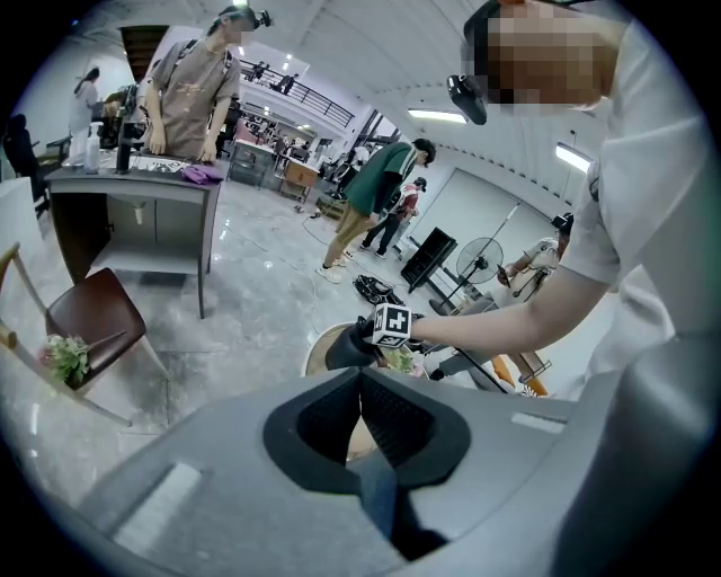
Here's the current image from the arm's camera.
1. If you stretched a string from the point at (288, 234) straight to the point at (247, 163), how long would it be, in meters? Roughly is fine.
2.4
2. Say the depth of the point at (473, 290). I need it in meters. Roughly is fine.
3.1
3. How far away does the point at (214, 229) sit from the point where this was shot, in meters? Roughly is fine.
1.4
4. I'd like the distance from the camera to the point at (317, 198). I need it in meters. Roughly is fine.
4.1
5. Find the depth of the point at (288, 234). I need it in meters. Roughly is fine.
2.1
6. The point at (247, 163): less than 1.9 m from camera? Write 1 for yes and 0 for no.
0
